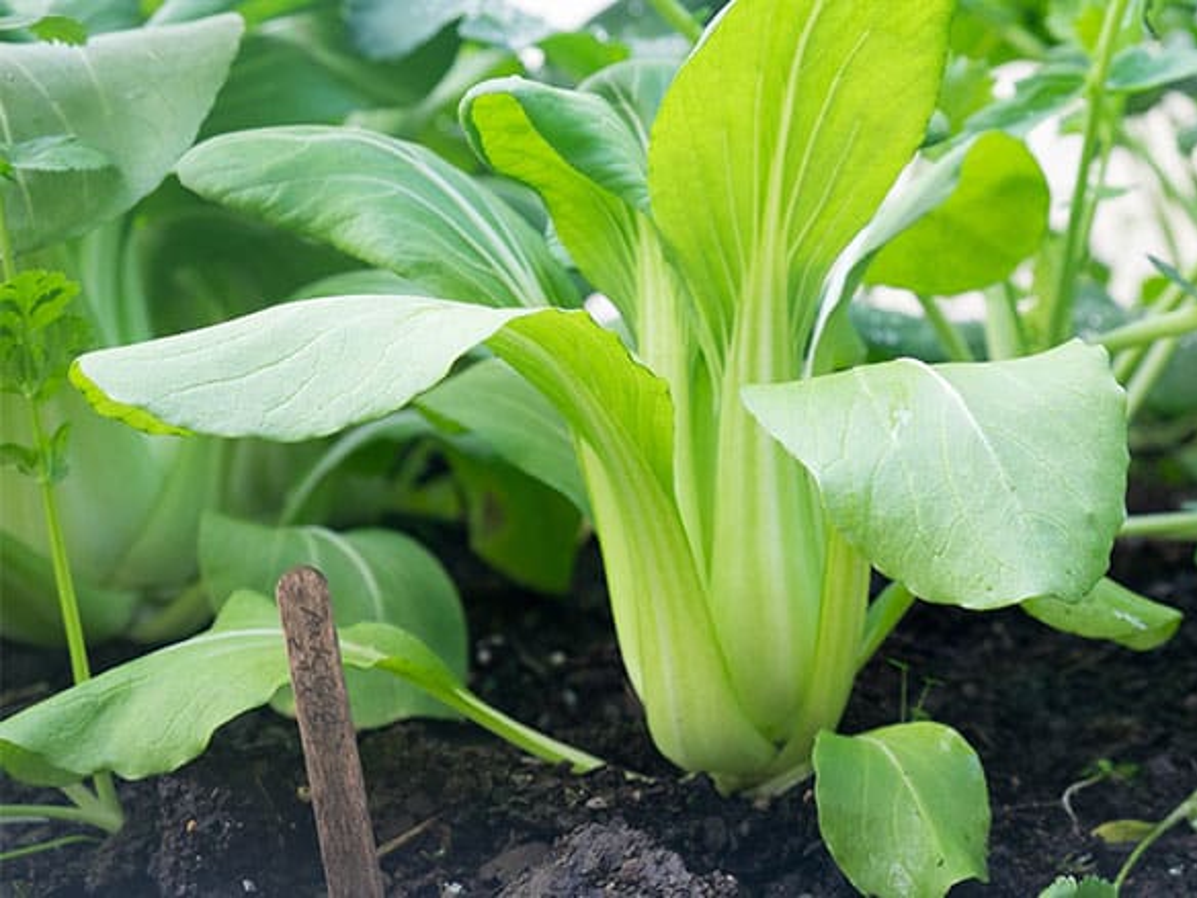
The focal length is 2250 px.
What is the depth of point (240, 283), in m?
0.862
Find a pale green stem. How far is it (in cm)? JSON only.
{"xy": [66, 591], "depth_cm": 64.4}
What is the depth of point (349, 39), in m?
0.827
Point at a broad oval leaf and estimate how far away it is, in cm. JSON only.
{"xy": [287, 365], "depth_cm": 54.5}
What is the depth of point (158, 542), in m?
0.778
